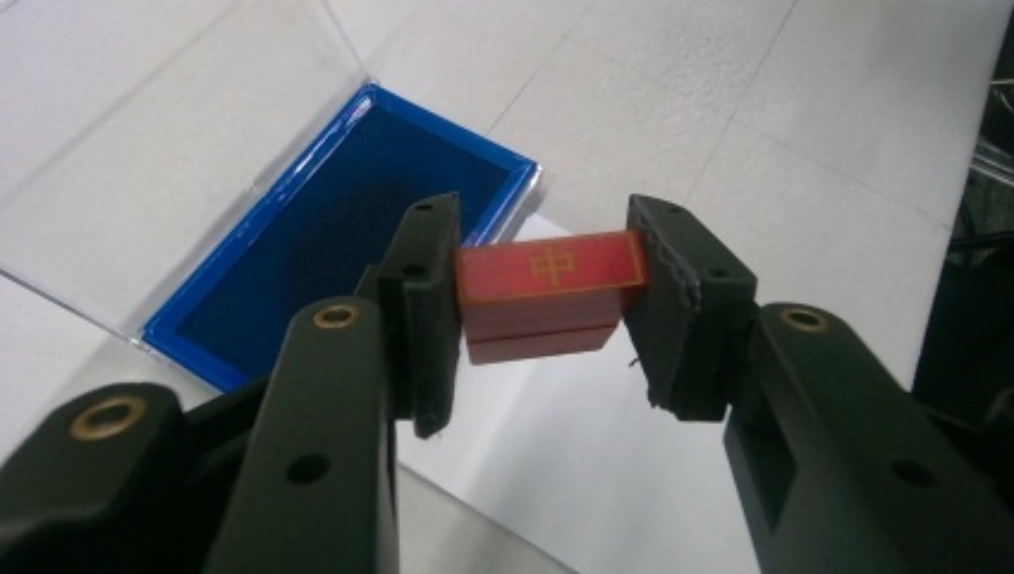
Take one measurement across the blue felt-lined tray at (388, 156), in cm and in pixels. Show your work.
True size ≈ 13.0 cm
Edges: (221, 386), (459, 127)
Size in pixels = √((459 - 221)² + (386 - 127)²) = 352 px
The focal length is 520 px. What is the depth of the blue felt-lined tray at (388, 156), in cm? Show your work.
Distance from the camera = focal length · true size / size in pixels = 520 · 13.0 / 352 = 19.2 cm
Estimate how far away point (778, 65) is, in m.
0.262
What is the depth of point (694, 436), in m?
0.182
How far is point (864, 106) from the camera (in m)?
0.255
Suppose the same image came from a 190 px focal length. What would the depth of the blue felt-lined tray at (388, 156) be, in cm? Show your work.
Distance from the camera = focal length · true size / size in pixels = 190 · 13.0 / 352 = 7.0 cm
